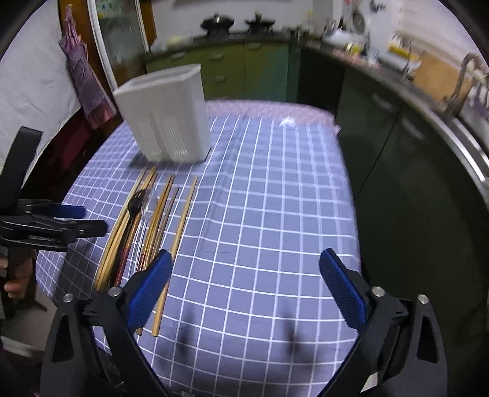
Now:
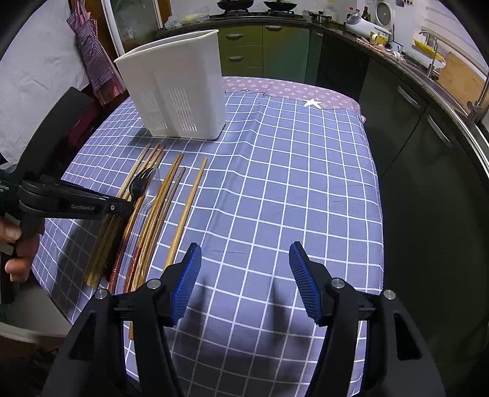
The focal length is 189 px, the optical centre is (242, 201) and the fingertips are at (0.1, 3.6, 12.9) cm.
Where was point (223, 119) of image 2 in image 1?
[209, 142]
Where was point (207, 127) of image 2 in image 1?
[195, 151]
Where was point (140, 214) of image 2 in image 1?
[142, 227]
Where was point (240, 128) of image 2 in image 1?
[224, 148]
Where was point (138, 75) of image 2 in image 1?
[135, 107]
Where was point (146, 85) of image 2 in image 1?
[142, 116]
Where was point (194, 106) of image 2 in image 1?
[184, 134]
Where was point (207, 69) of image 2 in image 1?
[194, 100]
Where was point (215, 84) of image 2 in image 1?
[200, 112]
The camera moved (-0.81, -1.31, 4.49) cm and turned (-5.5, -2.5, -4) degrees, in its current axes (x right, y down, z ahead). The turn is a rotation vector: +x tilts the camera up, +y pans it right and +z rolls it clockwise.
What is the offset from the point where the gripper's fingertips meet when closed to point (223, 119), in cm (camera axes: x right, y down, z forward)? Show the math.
In image 1: (209, 142)
Lens distortion: small
With the camera's turn undone = (209, 142) rotated by (5.5, 2.5, 4) degrees = (221, 120)
Parallax in x = 221 − 223 = -2 px, too small to triangulate
Depth ≈ 27.8 cm
Right of the camera ≈ -3.0 cm
Down from the camera ≈ -13.0 cm
Offset = (right, down, depth) − fingertips = (-3.0, -13.0, 27.8) − (0.1, 3.6, 12.9) = (-3.1, -16.6, 14.9) cm
Would the fingertips close on that exact spot? no
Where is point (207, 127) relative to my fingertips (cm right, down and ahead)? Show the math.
In image 1: (195, 151)
Lens distortion: small
With the camera's turn undone = (195, 151) rotated by (5.5, 2.5, 4) degrees = (207, 129)
Parallax in y = 129 − 127 = 2 px, too small to triangulate
Depth ≈ 25.3 cm
Right of the camera ≈ -5.1 cm
Down from the camera ≈ -10.7 cm
Offset = (right, down, depth) − fingertips = (-5.1, -10.7, 25.3) − (0.1, 3.6, 12.9) = (-5.2, -14.3, 12.4) cm
Would the fingertips close on that exact spot? no
